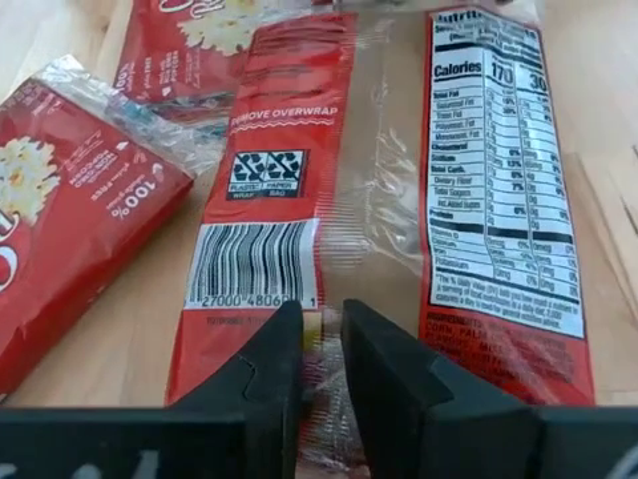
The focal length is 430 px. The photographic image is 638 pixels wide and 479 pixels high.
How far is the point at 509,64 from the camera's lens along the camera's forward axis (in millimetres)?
142

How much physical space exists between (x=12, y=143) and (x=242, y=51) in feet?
0.321

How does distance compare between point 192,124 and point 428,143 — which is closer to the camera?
point 428,143

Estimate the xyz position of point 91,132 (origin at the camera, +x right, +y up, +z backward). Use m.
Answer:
(-0.084, 0.040, -0.153)

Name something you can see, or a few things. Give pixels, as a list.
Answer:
- pale-backed popcorn bag [382, 200]

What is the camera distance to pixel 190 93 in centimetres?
17.3

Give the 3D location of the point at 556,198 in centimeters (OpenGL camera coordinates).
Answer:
(6.4, 1.1, -12.1)

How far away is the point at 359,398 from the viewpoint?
0.292 feet

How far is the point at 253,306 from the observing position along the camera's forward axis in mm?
110

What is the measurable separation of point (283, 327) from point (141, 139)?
0.364 feet

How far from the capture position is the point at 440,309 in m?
0.105

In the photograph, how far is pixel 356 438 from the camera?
0.319ft

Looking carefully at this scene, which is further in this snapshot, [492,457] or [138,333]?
[138,333]

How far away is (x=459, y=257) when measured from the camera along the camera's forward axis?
111 mm

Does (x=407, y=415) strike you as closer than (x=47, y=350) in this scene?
Yes

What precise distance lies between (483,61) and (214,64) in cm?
10.4

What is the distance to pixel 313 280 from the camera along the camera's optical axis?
11.1cm

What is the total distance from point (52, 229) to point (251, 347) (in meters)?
0.097
